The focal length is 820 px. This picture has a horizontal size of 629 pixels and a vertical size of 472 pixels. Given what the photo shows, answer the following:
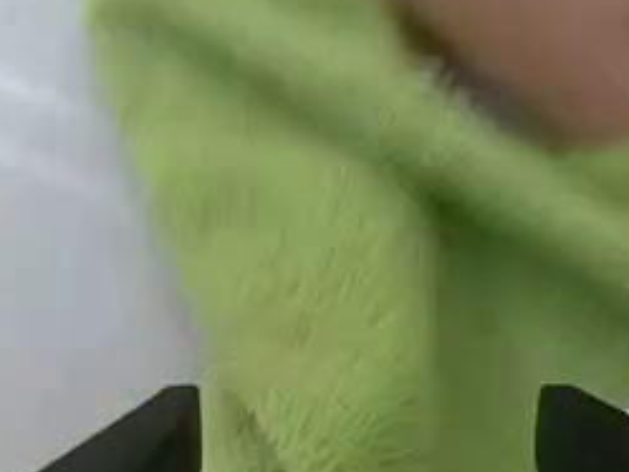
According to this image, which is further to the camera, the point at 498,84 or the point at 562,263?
the point at 498,84

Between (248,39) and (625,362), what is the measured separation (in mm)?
106

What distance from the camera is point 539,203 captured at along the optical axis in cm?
16.5

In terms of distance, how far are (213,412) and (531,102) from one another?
0.337ft

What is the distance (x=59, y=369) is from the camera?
7.69 inches

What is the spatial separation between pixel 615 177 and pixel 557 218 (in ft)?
0.074

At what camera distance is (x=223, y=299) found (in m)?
0.165

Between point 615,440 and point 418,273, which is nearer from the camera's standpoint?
point 615,440

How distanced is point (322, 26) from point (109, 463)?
0.133m

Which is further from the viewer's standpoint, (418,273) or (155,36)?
(155,36)

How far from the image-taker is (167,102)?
0.192 m

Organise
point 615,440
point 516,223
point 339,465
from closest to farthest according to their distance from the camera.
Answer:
point 615,440
point 339,465
point 516,223

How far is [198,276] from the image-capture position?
171 mm

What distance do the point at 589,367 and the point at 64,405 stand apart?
0.120m

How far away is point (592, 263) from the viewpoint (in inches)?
6.45

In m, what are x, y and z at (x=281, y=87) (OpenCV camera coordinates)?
(-0.007, -0.032, 0.181)

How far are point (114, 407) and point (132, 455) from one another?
0.377 ft

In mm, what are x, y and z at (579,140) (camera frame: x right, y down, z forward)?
(61, -22, 190)

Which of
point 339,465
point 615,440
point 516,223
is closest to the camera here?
point 615,440

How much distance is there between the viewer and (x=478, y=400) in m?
0.167

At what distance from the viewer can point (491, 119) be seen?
19.9 centimetres

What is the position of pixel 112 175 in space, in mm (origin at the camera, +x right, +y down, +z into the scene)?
(-53, -16, 214)

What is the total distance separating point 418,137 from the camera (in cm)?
16.9
